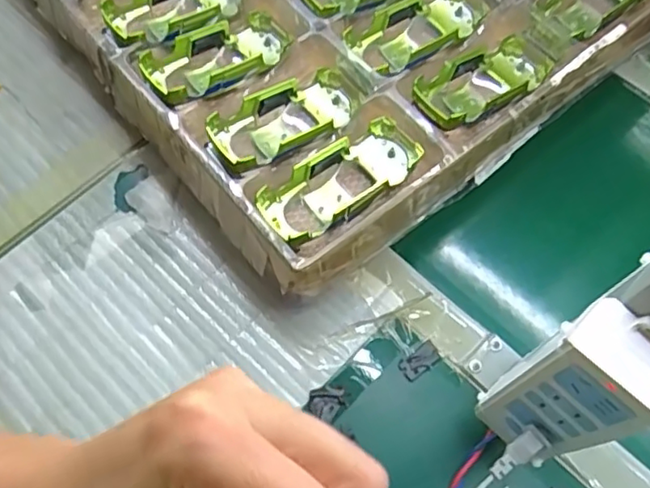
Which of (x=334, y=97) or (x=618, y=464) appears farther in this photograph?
(x=334, y=97)

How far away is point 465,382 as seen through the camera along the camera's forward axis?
49.0cm

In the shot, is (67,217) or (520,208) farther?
(520,208)

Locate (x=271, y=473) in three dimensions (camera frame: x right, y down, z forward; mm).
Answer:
(-12, 51, 138)

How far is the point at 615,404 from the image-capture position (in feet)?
0.921

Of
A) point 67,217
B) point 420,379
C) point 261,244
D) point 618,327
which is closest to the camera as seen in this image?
point 618,327

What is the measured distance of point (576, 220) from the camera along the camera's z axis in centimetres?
67.8

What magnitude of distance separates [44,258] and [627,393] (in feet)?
1.519

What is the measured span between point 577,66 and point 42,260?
0.478 meters

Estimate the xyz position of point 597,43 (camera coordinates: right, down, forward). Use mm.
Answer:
(225, -165, 508)

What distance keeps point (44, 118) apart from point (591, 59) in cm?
49.6

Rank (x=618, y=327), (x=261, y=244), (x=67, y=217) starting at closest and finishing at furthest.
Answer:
1. (x=618, y=327)
2. (x=261, y=244)
3. (x=67, y=217)

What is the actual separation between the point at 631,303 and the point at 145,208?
41.0cm

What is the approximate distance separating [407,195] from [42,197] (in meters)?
0.328

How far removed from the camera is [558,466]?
466mm

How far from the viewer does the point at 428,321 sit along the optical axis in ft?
1.689

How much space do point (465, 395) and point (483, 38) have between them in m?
0.307

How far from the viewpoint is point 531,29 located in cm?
54.2

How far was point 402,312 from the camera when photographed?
0.511 meters

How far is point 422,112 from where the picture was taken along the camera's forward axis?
49.7 centimetres

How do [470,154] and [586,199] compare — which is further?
[586,199]

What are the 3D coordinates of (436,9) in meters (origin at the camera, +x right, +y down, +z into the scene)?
(0.102, -0.215, 0.565)

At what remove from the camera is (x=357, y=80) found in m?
0.512
